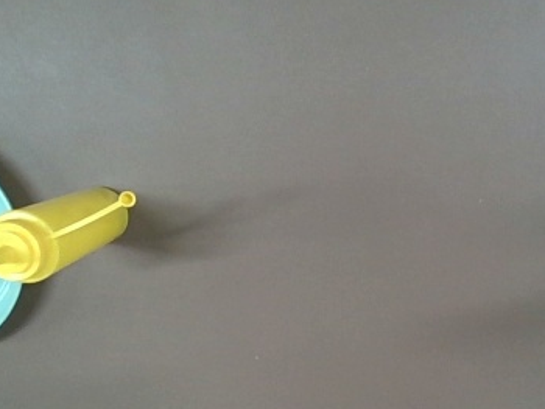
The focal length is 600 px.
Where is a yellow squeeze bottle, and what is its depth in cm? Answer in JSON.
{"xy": [36, 238], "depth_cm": 37.0}
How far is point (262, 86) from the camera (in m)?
0.49
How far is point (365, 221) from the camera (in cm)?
51.9
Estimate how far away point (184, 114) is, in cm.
49.3
